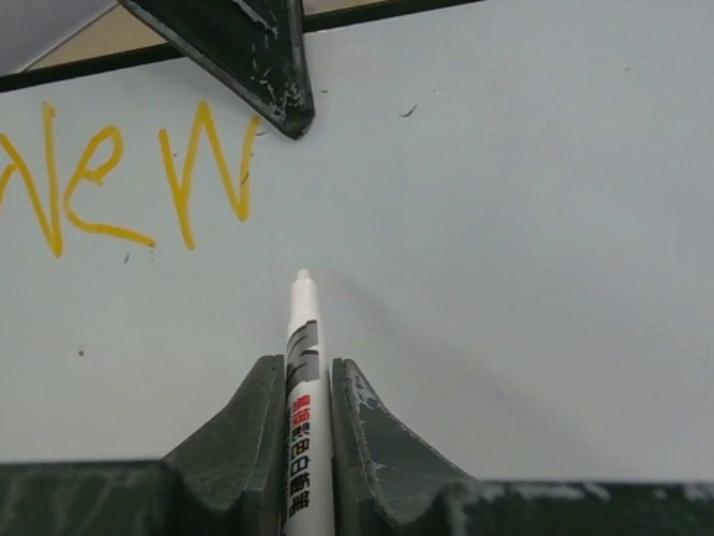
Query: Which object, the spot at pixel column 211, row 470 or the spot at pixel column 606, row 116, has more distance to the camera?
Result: The more distant is the spot at pixel column 606, row 116.
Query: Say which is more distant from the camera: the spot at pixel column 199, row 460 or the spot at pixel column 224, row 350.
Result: The spot at pixel column 224, row 350 is the more distant one.
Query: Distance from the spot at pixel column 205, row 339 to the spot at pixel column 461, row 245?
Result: Around 4.2 inches, point to point.
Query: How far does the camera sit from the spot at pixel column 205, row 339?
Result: Estimated at 9.8 inches.
